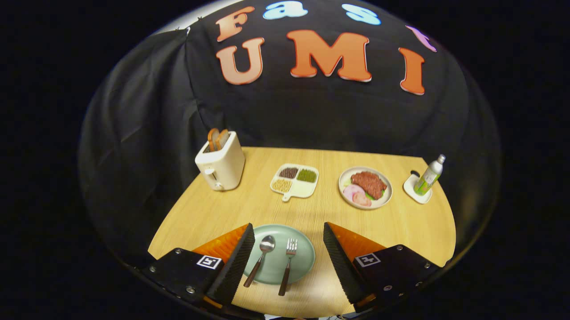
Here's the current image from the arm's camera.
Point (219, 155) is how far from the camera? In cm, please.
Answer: 44.7
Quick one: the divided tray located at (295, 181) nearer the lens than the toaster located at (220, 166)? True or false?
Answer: False.
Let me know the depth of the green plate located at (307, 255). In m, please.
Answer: 0.301
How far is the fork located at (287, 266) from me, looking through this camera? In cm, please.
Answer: 27.9
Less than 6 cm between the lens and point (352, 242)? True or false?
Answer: False.
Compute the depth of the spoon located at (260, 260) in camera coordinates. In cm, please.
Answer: 29.3
